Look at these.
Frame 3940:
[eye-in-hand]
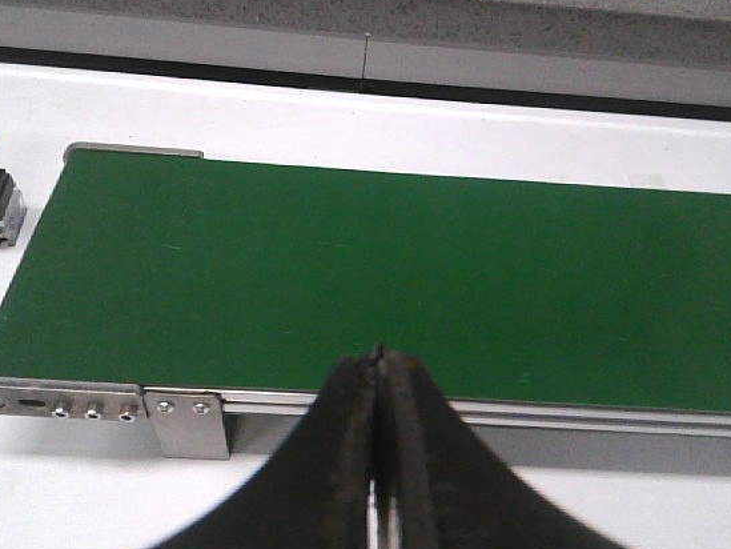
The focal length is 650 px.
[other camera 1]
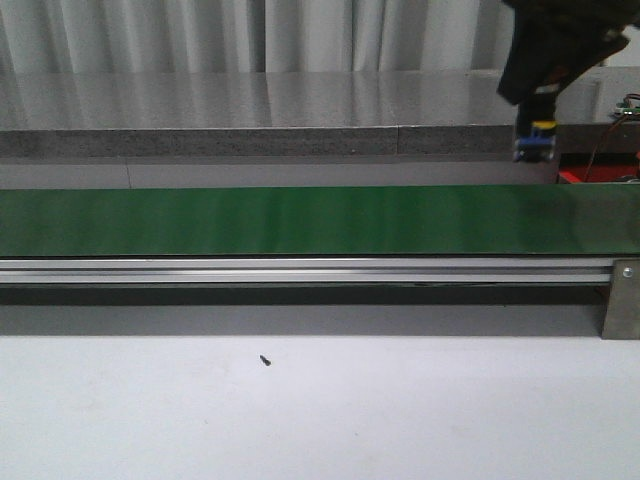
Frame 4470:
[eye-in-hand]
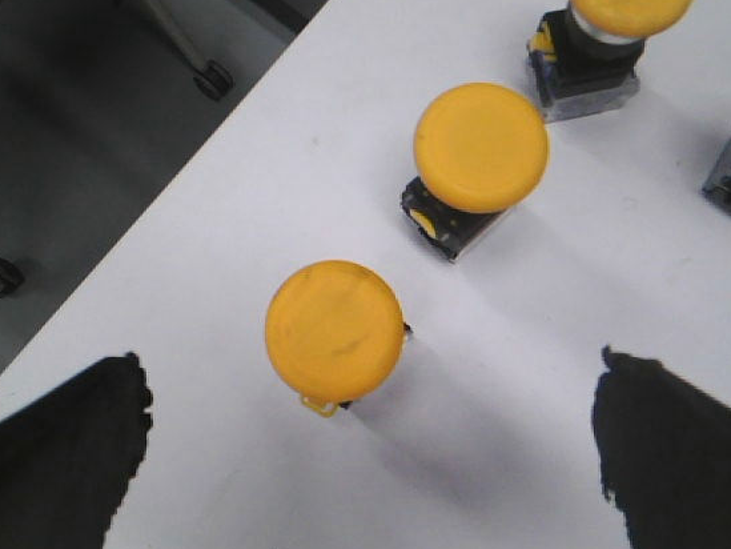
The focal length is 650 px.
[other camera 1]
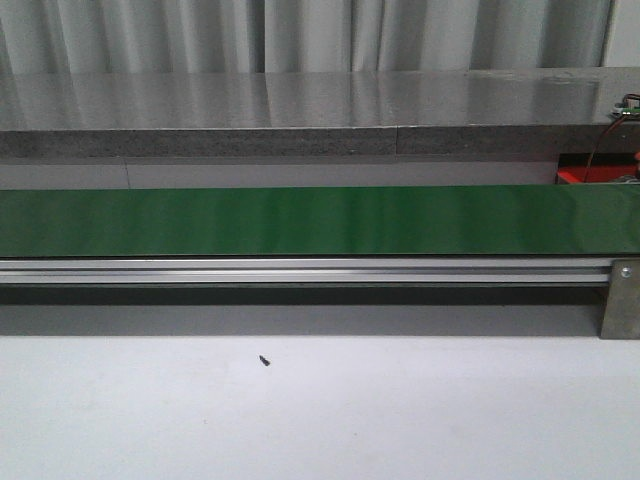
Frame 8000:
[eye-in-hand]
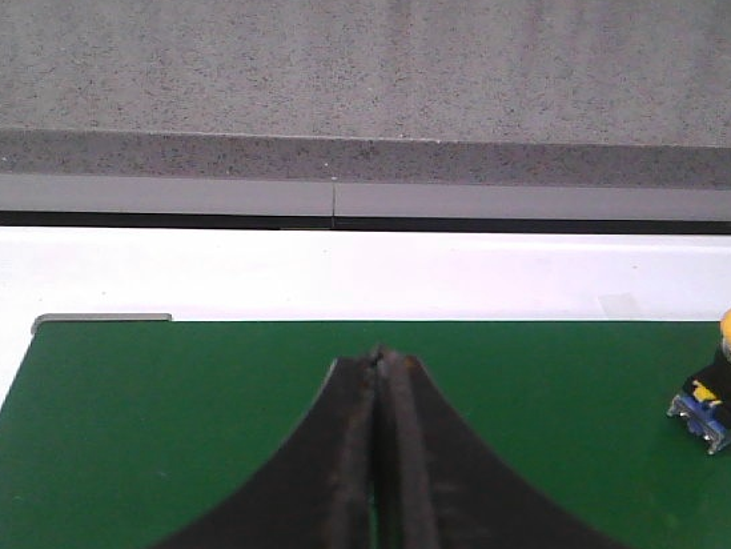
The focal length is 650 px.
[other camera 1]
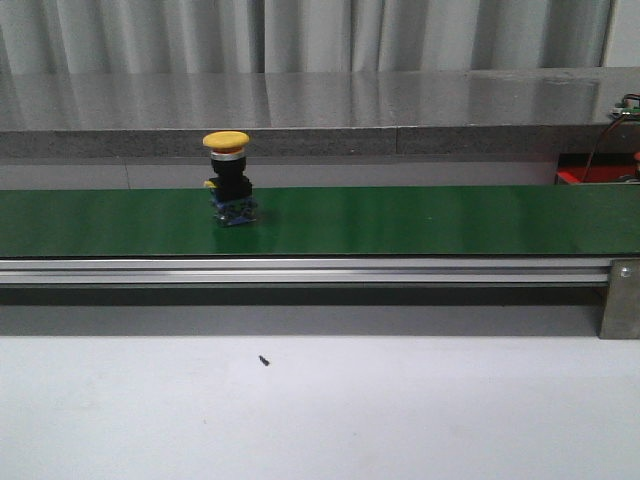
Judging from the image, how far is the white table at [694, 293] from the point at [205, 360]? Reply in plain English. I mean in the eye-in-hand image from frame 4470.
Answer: A string stretched from the white table at [694, 293] to the point at [205, 360] would measure 186 millimeters.
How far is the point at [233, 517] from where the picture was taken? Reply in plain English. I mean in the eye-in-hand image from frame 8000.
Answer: Along the camera's viewing axis, the point at [233, 517] is 69 millimeters out.
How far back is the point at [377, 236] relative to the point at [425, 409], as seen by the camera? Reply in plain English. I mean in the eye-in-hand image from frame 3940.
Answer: Relative to the camera, the point at [377, 236] is deeper than the point at [425, 409] by 265 millimeters.
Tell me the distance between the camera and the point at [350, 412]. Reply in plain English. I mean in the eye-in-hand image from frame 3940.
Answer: Looking through the camera, the point at [350, 412] is about 94 millimeters away.
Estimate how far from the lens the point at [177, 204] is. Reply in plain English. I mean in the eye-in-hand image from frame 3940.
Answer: The estimated depth of the point at [177, 204] from the camera is 361 millimeters.
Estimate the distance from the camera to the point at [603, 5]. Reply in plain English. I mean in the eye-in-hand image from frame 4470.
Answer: The distance from the camera to the point at [603, 5] comes out to 188 millimeters.
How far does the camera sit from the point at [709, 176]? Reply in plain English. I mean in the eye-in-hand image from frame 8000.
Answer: The point at [709, 176] is at a depth of 525 millimeters.
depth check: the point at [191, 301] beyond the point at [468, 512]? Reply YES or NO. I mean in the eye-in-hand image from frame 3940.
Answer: YES
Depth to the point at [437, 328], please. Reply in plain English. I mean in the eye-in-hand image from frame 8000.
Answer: The distance between the lens and the point at [437, 328] is 392 millimeters.
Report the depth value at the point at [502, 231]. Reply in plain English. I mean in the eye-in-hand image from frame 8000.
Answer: The estimated depth of the point at [502, 231] from the camera is 573 millimeters.
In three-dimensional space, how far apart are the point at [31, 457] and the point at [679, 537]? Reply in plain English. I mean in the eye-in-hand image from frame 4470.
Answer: Measured point to point, the point at [31, 457] and the point at [679, 537] are 78 millimeters apart.
